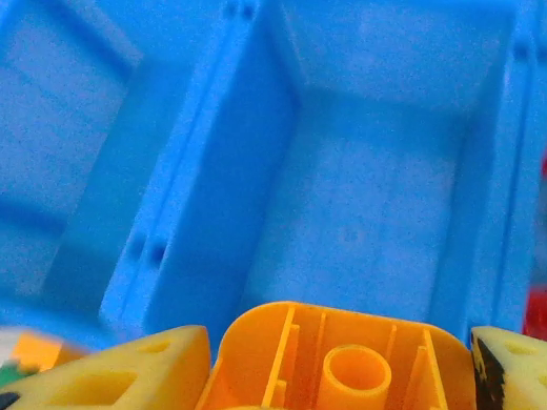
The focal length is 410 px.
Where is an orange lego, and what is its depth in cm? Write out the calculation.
Location: (337, 370)
Edges: (213, 373), (470, 373)
Size in pixels = 470 - 213 = 257 px
Physical size ~ 5.6 cm
Distance = focal length * physical size / size in pixels = 410 * 5.6 / 257 = 8.9 cm
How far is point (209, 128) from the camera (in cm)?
20.3
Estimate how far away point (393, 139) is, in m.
0.306
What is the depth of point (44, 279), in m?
0.309
